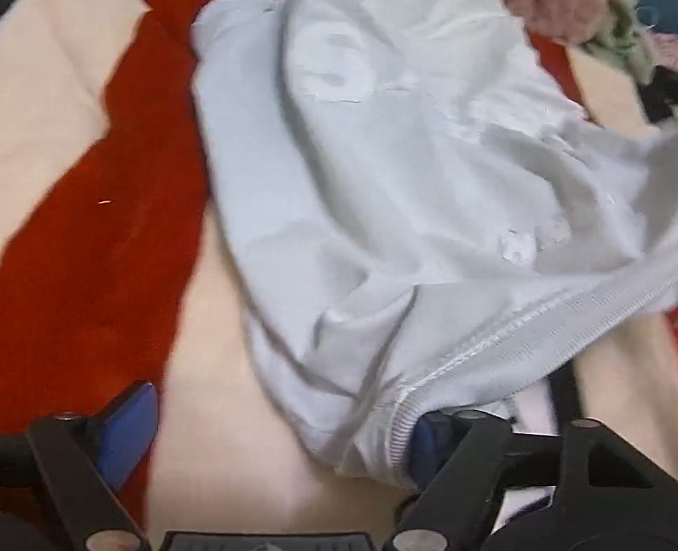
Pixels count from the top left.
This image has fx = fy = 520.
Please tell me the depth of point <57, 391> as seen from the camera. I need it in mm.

around 153 mm

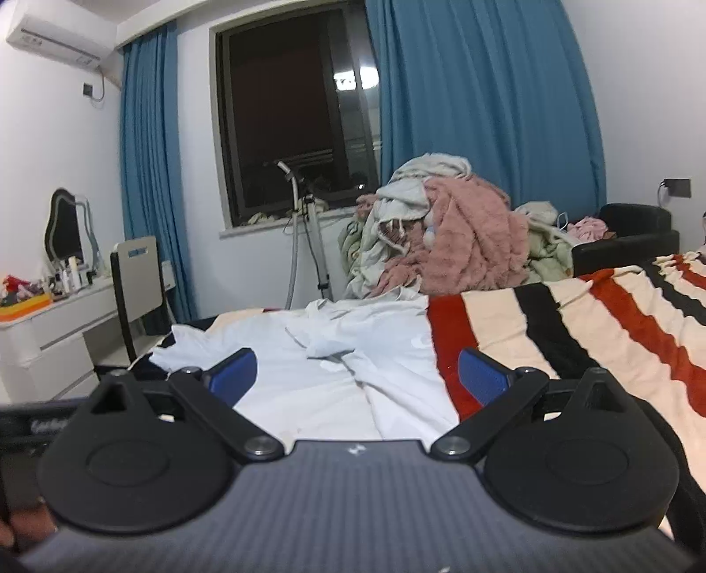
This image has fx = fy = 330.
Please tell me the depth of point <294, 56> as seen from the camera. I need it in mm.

around 1681 mm

